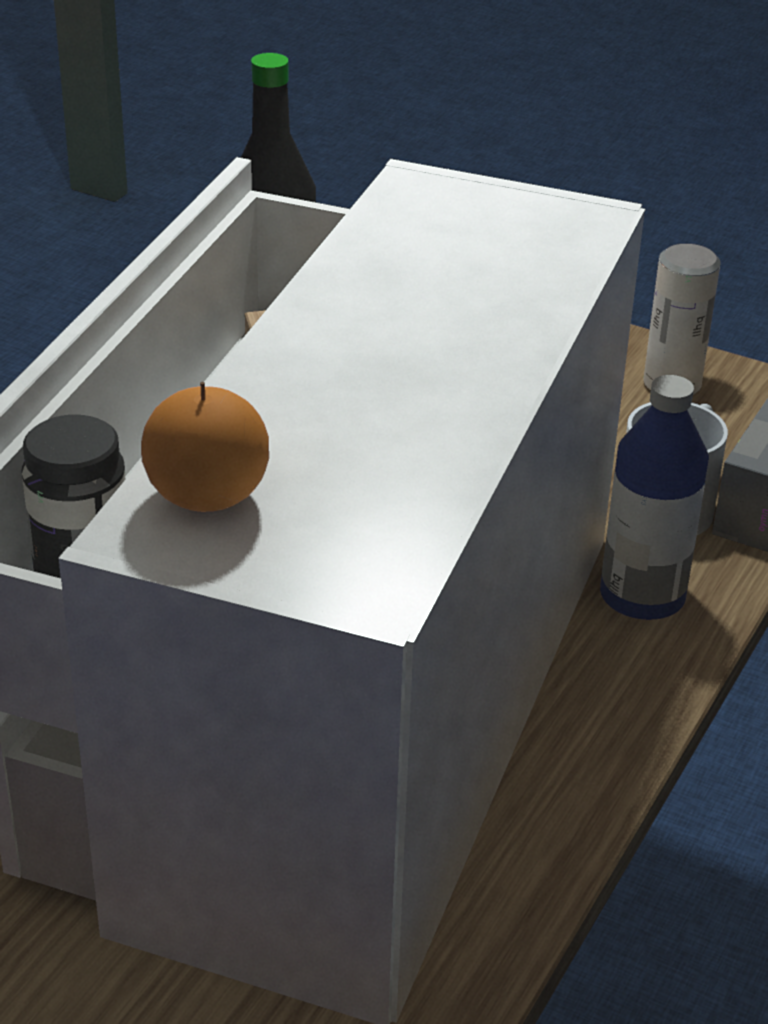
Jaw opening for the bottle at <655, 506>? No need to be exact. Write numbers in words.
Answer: Seven centimetres.
